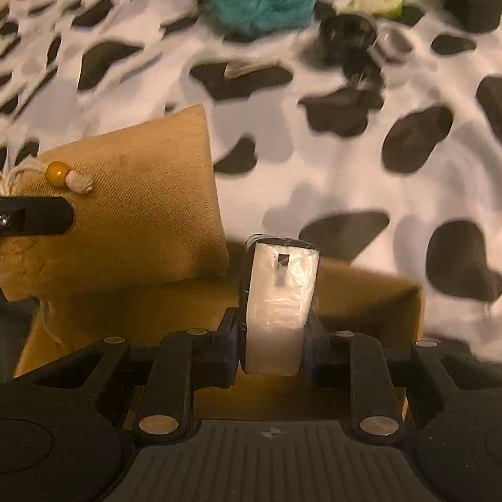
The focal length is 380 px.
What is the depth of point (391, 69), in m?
0.319
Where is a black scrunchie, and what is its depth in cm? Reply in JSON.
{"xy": [349, 34], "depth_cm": 29.0}
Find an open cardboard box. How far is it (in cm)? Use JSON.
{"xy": [366, 295], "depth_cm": 23.9}
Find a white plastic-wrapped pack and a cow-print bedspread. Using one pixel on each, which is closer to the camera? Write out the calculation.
White plastic-wrapped pack: pixel (280, 306), depth ~ 11.8 cm
Cow-print bedspread: pixel (451, 159), depth ~ 26.1 cm
Compare the depths: 11.8 < 26.1
Closer: white plastic-wrapped pack
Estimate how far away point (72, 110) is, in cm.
37.8
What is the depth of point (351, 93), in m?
0.308
